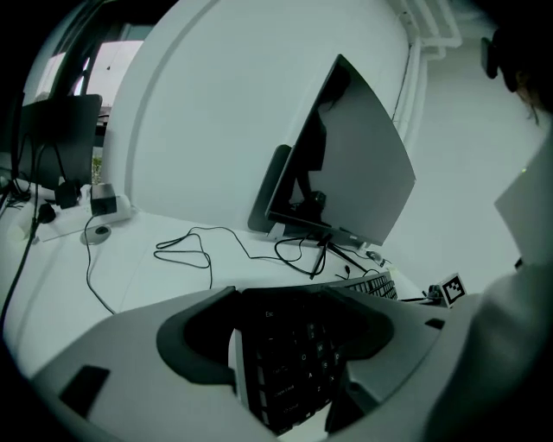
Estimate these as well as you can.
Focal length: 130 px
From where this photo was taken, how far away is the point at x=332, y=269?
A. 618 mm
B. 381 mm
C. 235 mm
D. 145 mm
B. 381 mm
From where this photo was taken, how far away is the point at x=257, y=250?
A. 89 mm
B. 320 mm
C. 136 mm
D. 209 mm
B. 320 mm
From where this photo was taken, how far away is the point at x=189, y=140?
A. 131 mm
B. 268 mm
B. 268 mm
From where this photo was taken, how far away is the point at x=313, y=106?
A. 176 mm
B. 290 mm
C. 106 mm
A. 176 mm
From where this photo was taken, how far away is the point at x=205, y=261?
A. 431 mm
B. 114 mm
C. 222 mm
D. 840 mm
C. 222 mm
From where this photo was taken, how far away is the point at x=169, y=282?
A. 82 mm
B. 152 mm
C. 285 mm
B. 152 mm
